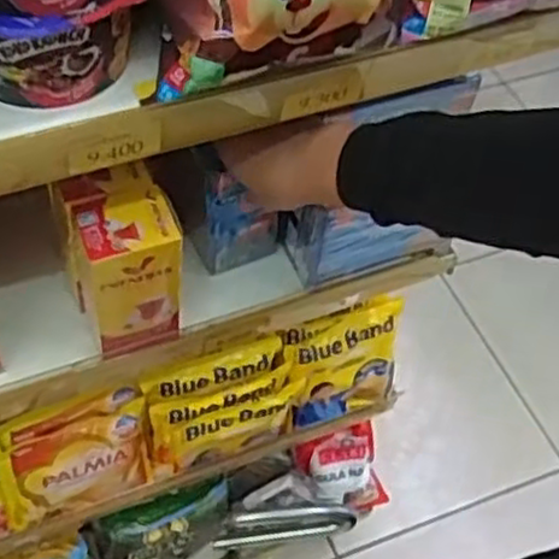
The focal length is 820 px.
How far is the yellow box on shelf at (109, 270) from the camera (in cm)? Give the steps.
Edge pixels: (103, 171), (150, 347)
True size ≈ 12.9 cm
Size in pixels = sqrt((150 - 103)^2 + (347 - 171)^2) = 182 px
Depth = focal length * true size / size in pixels = 820 * 12.9 / 182 = 58.1 cm
